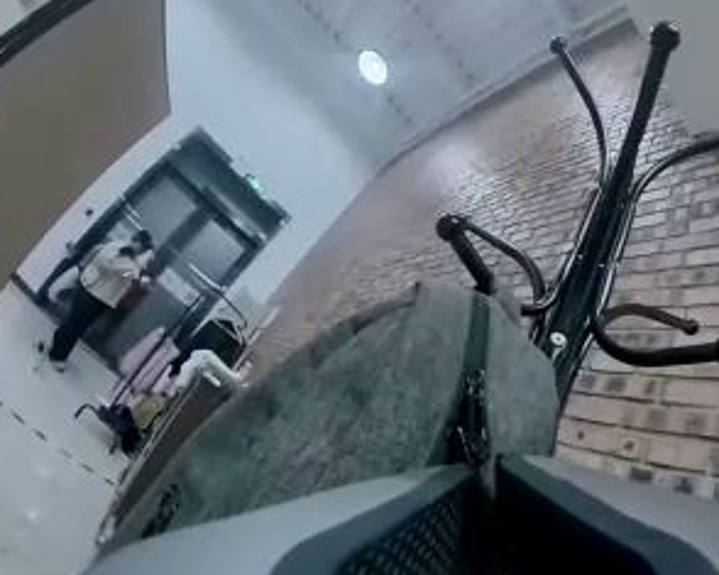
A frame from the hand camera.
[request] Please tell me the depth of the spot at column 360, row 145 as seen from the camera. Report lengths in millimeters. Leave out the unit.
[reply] 5311
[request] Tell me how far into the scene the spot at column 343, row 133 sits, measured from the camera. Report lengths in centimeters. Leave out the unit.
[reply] 520.6
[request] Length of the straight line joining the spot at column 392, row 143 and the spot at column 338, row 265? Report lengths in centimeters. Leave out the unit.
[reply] 303.9
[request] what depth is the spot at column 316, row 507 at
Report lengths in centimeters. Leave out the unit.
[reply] 8.4
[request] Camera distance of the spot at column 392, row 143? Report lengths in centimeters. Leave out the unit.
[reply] 546.6
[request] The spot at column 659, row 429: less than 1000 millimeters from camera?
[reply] Yep.
